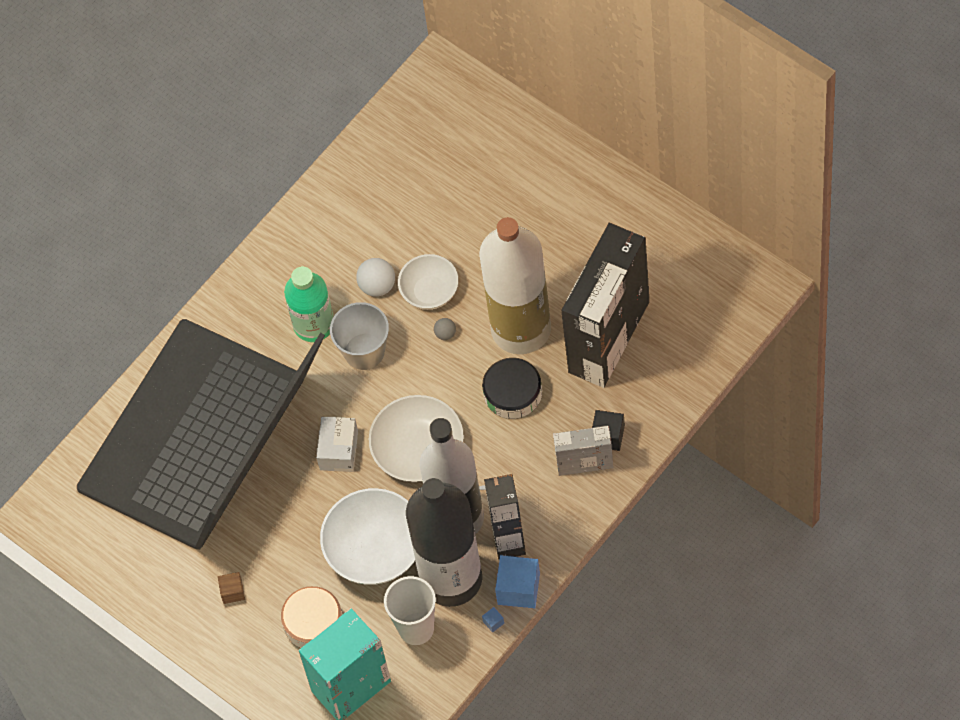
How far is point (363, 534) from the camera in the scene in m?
5.117

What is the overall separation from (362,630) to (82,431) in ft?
1.957

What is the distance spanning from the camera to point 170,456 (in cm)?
518.2

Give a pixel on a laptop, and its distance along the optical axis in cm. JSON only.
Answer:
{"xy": [192, 432], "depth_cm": 519.7}

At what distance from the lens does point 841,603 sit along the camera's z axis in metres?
5.985

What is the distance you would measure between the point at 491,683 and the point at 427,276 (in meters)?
0.948

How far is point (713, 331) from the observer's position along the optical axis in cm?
522.3

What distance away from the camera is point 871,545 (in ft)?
19.771

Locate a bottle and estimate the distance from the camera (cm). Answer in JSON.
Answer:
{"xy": [444, 542], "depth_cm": 486.0}

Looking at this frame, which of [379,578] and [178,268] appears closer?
[379,578]

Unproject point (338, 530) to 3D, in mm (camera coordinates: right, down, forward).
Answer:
(-200, 241, 5105)

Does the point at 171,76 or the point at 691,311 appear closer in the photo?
the point at 691,311

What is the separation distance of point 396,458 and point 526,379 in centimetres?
21.8

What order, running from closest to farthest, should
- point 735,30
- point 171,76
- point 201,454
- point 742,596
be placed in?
point 735,30 < point 201,454 < point 742,596 < point 171,76

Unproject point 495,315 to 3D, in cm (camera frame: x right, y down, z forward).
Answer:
(2.2, -6.3, 514.2)

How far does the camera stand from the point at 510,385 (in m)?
5.169

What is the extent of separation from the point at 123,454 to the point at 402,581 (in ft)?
1.604

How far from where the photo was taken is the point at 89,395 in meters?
6.251

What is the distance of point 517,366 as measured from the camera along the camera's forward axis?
5.181 meters
